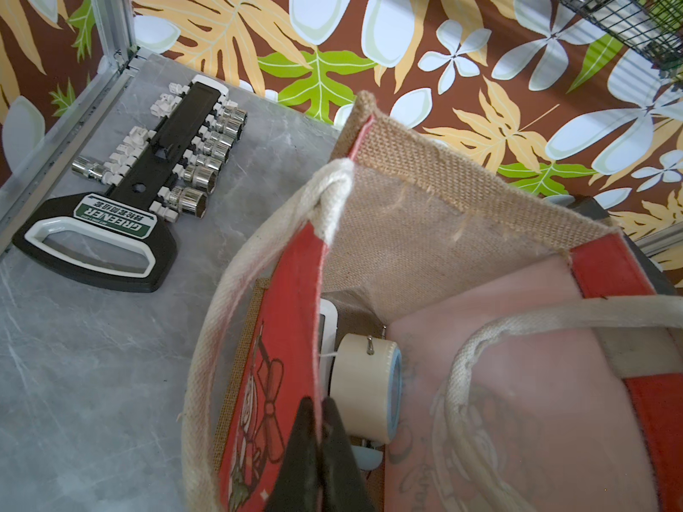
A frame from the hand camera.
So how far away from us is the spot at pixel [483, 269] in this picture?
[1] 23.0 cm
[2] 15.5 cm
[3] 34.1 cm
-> 1
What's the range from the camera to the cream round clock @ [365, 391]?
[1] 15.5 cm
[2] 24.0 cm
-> 2
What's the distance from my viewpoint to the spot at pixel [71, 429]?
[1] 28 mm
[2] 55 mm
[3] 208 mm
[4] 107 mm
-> 3
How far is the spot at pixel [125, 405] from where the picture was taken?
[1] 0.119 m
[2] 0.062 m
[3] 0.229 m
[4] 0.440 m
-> 3
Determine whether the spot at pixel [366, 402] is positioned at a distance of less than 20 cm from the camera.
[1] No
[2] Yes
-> 1
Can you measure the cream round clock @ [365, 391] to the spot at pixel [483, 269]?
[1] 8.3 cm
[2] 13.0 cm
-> 2
